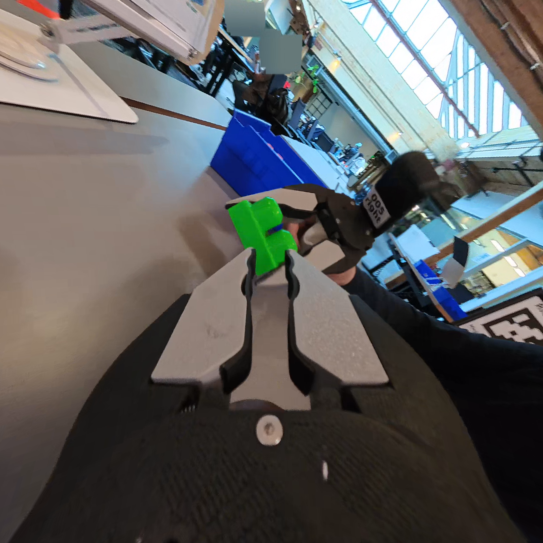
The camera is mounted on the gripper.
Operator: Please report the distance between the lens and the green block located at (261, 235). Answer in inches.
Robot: 7.4 inches.
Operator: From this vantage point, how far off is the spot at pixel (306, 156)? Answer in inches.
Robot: 76.7 inches.
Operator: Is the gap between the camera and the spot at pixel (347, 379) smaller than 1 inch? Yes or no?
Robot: No.
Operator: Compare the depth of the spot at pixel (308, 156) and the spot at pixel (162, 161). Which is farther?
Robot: The spot at pixel (308, 156).
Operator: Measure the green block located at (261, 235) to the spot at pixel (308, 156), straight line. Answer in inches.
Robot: 84.7 inches.
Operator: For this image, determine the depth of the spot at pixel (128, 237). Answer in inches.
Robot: 8.2 inches.
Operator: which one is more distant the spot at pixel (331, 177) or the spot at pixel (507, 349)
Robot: The spot at pixel (331, 177).
